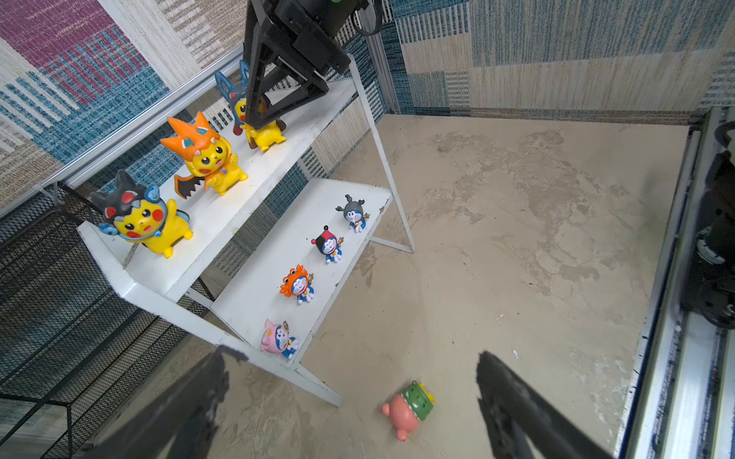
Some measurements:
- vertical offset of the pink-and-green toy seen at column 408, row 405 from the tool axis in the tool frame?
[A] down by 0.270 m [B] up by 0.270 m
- A
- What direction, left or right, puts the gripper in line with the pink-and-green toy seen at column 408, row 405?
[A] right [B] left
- A
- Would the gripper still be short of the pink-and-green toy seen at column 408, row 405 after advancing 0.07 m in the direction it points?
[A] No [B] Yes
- B
